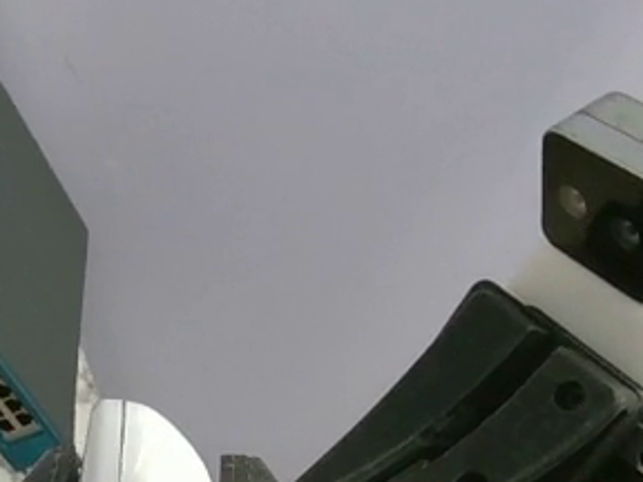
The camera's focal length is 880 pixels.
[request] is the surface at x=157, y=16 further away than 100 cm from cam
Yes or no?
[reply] No
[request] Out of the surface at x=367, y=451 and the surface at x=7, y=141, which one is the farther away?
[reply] Farther: the surface at x=7, y=141
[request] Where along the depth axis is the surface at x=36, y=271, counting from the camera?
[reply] Estimated at 64.3 cm.
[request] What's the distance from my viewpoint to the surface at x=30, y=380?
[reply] 55.4 cm, roughly.
